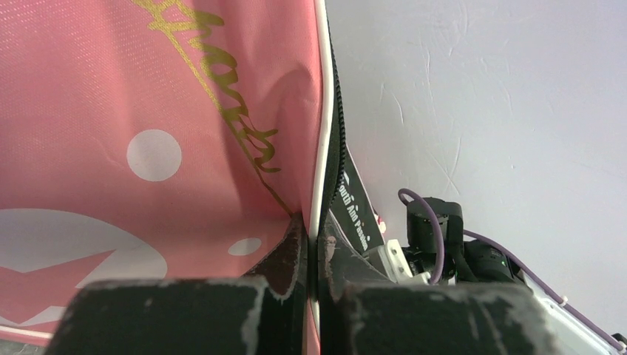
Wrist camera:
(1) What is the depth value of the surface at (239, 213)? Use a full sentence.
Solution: The depth of the surface at (239, 213) is 17.4 cm.
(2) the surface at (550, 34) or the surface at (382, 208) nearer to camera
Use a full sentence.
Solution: Of the surface at (550, 34) and the surface at (382, 208), the shallower in depth is the surface at (550, 34).
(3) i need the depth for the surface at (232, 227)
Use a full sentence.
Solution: Looking through the camera, the surface at (232, 227) is about 17.6 cm away.
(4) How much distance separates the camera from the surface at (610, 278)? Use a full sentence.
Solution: Seen from the camera, the surface at (610, 278) lies at a depth of 68.2 cm.
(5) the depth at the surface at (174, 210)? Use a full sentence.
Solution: Relative to the camera, the surface at (174, 210) sits at a depth of 17.3 cm.
